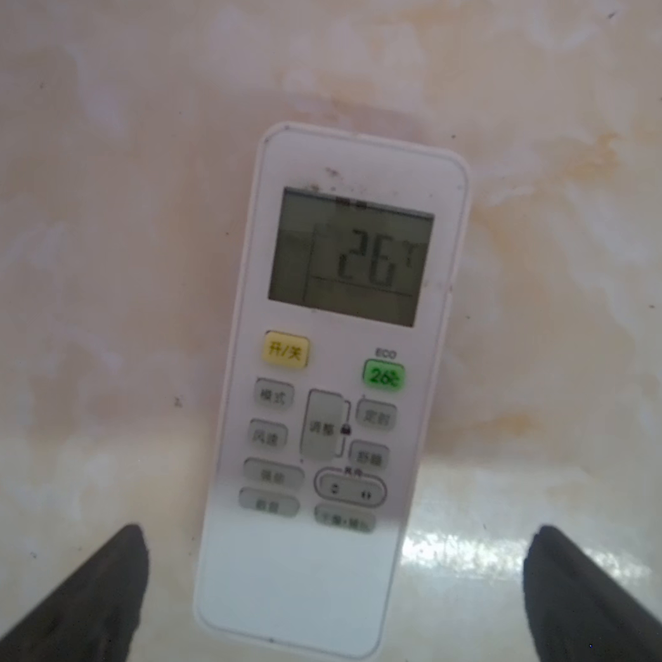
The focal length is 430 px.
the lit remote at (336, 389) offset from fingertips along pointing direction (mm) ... 30
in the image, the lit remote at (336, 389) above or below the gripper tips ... above
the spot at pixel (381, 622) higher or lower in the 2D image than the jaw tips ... lower
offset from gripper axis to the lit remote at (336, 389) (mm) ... right: 1; up: 19
